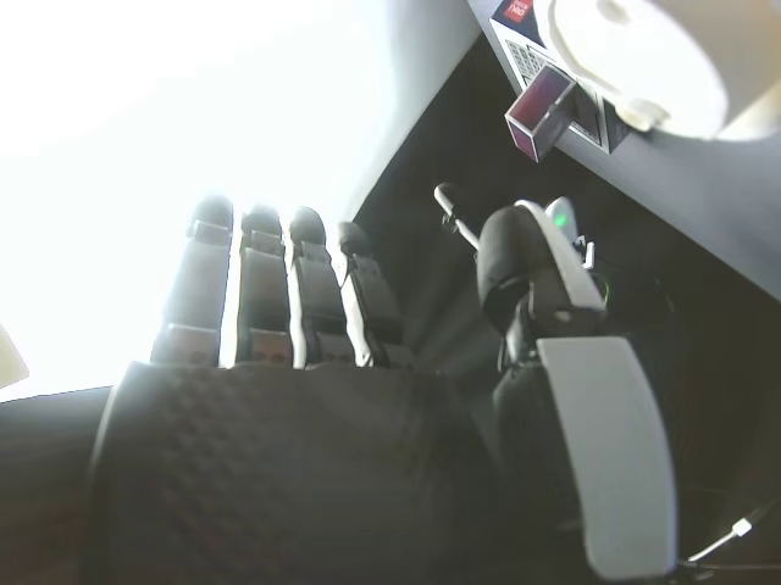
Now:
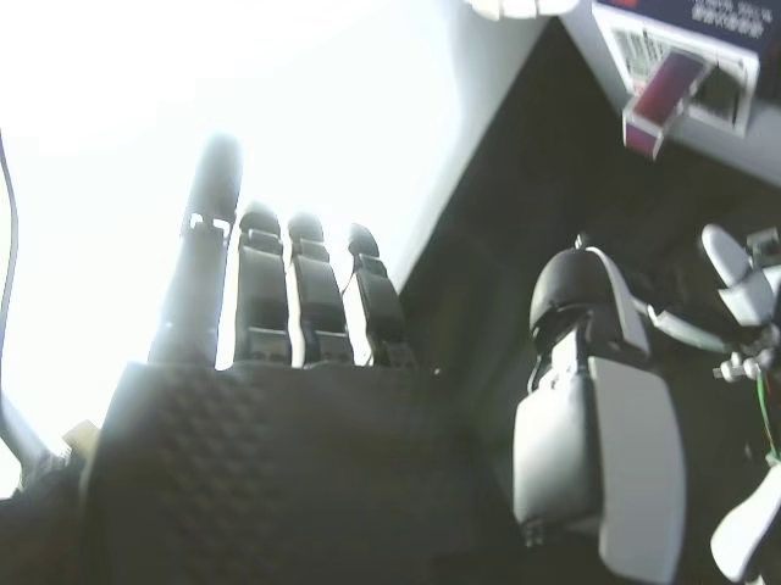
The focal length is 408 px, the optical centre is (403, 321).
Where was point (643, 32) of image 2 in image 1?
[527, 45]
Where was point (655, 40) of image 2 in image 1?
[536, 54]
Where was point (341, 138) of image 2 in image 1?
[272, 99]
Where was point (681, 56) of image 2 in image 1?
[554, 72]
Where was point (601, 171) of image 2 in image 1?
[509, 176]
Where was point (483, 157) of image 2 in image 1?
[411, 148]
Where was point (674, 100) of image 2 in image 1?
[544, 109]
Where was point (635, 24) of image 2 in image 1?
[520, 38]
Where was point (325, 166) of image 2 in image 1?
[253, 122]
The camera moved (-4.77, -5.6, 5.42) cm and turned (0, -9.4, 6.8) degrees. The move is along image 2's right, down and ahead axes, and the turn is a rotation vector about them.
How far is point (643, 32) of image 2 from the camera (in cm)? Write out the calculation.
In image 1: (527, 45)
Lens distortion: too large to triangulate
Depth by eye ~ 34.7 cm
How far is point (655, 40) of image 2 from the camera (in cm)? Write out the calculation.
In image 1: (536, 54)
Lens distortion: too large to triangulate
Depth by eye ~ 35.1 cm
